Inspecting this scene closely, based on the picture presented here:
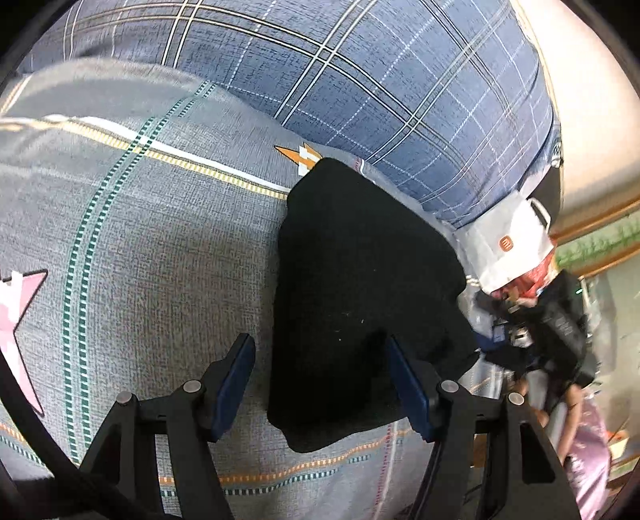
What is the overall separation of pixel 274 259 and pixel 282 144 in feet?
0.44

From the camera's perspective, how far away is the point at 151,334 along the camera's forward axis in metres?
0.10

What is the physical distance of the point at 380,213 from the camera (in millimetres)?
166

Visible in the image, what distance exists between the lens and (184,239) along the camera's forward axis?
0.13 meters

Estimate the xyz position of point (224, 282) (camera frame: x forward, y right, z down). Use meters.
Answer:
(0.135, -0.054, 0.005)

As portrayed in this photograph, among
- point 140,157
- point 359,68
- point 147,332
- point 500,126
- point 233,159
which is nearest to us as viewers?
point 147,332

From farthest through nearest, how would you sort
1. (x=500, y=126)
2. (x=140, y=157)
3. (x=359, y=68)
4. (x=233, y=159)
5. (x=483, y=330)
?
(x=483, y=330) > (x=500, y=126) > (x=359, y=68) > (x=233, y=159) > (x=140, y=157)

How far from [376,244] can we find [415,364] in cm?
8.4

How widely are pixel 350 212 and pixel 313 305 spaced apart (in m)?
0.07

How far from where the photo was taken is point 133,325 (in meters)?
0.10

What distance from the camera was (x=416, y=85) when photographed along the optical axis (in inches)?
8.84

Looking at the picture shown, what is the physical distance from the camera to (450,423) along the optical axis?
5.5 cm

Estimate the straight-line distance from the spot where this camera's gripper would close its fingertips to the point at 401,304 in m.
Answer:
0.06

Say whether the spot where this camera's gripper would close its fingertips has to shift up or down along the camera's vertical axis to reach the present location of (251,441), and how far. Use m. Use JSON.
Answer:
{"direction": "down", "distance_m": 0.058}

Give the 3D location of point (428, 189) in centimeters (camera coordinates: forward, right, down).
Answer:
(39.0, 19.7, -15.1)

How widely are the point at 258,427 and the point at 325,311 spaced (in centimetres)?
7.7

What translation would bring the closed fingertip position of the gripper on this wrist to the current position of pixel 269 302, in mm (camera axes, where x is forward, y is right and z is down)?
(19, -30, -18)

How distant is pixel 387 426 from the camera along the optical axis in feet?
0.59

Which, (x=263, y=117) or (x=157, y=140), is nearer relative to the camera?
(x=157, y=140)

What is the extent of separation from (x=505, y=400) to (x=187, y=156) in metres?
0.22

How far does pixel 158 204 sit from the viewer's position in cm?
12.0

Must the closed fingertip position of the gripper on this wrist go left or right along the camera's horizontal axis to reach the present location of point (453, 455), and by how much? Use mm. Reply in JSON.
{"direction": "right", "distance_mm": 36}

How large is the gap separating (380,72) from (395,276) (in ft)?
0.80

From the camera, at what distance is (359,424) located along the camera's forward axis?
0.11 meters

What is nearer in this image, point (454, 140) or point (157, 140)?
point (157, 140)

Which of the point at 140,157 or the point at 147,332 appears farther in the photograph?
the point at 140,157

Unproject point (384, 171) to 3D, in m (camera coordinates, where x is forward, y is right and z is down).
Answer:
(0.354, 0.104, -0.161)
